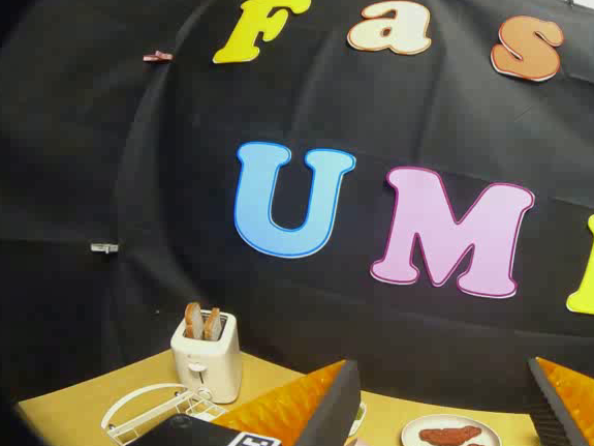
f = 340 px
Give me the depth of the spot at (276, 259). Looks like 87.3cm.
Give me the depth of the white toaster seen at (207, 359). Looks like 59.1cm.
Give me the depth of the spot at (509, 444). Looks like 43.7cm.
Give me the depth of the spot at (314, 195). Looks like 82.6cm.
